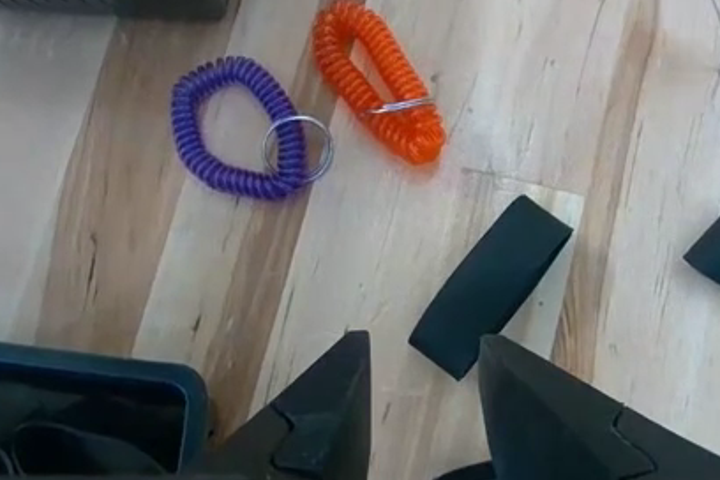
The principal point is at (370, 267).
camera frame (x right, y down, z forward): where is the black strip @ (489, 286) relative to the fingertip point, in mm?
(26, -13, 63)

